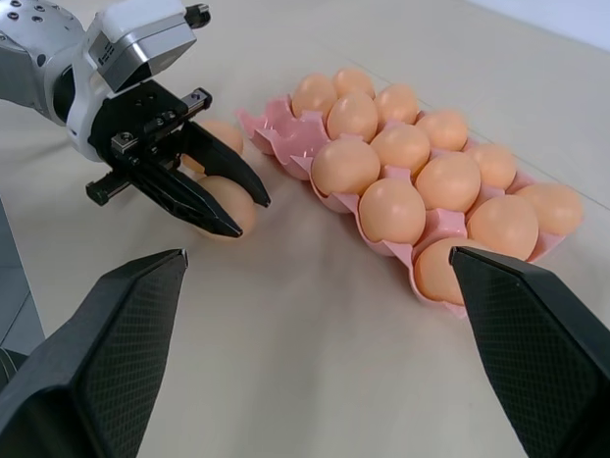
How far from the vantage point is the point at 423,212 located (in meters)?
0.25

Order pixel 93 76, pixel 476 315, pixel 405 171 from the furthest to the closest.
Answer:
pixel 405 171
pixel 93 76
pixel 476 315

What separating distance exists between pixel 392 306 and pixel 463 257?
15.4cm

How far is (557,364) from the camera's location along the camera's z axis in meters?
0.06

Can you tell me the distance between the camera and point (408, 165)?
0.27 metres

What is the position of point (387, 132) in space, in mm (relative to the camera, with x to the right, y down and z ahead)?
(60, -70, 282)

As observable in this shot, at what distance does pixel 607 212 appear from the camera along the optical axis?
31.0cm

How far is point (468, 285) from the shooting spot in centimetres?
9.7

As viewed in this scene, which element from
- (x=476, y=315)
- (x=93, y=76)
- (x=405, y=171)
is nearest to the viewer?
(x=476, y=315)

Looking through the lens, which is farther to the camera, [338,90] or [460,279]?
[338,90]

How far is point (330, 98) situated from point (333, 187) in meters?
0.09

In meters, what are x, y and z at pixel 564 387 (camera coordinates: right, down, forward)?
(0.041, 0.025, 0.061)

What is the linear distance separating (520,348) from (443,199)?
7.67 inches

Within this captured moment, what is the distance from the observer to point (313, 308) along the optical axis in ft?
0.79

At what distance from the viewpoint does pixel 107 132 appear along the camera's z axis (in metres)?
0.21

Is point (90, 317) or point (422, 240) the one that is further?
point (422, 240)

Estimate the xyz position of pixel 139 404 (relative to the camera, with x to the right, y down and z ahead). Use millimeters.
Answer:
(-31, 33, 72)

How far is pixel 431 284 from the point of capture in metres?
0.23

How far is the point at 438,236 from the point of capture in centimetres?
24.5

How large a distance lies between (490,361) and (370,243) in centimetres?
16.7

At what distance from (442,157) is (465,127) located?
2.61 inches

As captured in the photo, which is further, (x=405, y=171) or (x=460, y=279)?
(x=405, y=171)
